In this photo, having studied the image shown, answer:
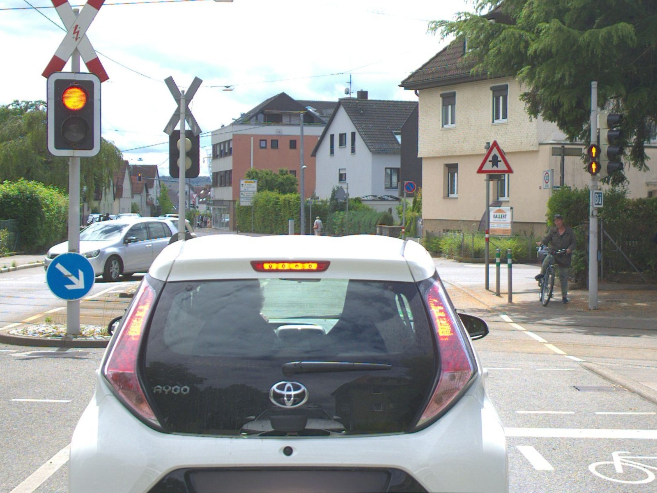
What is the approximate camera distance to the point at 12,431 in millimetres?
10260

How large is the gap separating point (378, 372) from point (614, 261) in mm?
20581

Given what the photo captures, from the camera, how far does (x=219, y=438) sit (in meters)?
4.92

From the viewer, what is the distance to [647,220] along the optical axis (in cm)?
2804

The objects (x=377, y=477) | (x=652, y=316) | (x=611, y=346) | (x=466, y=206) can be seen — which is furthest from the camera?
(x=466, y=206)

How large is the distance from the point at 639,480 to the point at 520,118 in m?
44.2

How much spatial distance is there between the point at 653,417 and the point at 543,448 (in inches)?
90.7

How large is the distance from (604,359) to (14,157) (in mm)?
57540

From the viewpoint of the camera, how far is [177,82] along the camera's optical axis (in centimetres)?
2979

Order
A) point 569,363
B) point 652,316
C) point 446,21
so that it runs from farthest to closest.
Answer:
point 446,21
point 652,316
point 569,363

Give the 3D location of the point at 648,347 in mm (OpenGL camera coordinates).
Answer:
(4440, -1394, -19419)

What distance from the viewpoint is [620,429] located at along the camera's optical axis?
1093cm

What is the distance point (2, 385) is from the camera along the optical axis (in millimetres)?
13043

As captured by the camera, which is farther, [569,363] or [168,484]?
[569,363]

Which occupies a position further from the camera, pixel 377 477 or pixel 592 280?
pixel 592 280

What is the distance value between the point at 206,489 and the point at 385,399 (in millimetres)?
701

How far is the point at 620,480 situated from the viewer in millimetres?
8559

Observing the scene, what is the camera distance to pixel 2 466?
8.85m

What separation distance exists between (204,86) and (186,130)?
1.01 m

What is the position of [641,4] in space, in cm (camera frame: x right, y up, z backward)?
(563, 432, -2519)

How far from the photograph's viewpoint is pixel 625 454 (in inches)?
378

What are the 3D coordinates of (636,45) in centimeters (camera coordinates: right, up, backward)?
(572, 369, -2600)

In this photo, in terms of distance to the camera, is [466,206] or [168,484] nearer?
[168,484]
